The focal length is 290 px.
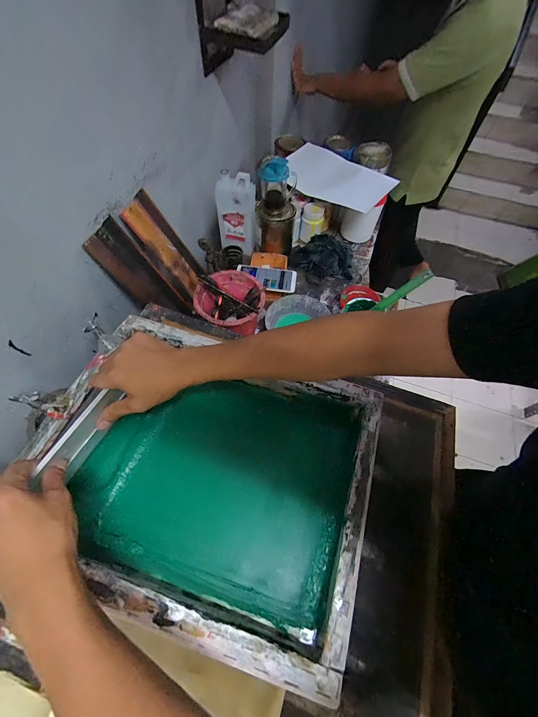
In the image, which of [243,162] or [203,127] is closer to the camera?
[203,127]

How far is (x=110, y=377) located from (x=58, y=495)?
13.2 centimetres

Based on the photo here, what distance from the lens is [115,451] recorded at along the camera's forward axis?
413mm

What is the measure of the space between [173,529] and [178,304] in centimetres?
45.3

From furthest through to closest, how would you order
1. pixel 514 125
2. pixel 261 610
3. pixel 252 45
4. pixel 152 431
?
pixel 514 125 > pixel 252 45 > pixel 152 431 > pixel 261 610

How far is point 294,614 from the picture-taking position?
33.2 centimetres

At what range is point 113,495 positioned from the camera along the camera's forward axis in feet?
1.263

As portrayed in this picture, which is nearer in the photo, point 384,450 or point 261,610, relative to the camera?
point 261,610

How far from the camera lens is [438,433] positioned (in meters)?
0.459

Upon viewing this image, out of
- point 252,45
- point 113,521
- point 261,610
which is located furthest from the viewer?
point 252,45

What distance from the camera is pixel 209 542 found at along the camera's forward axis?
14.45 inches

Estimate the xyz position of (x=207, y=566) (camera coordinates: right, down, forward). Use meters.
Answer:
(-0.075, 0.257, 0.352)

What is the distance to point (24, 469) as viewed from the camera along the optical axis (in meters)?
0.286

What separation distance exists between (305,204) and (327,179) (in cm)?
25.3

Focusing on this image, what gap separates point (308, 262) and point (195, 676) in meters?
0.820

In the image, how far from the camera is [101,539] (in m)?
0.356

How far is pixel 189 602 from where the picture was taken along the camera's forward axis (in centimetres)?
32.0

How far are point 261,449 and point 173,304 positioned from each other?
38.5cm

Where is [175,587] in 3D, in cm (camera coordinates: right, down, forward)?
(-11.2, 27.5, 34.2)

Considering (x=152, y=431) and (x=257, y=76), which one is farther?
(x=257, y=76)

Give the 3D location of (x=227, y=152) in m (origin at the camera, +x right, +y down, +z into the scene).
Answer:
(-0.143, -0.715, 0.987)

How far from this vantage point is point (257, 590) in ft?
1.122

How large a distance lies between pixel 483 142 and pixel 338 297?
2038 millimetres
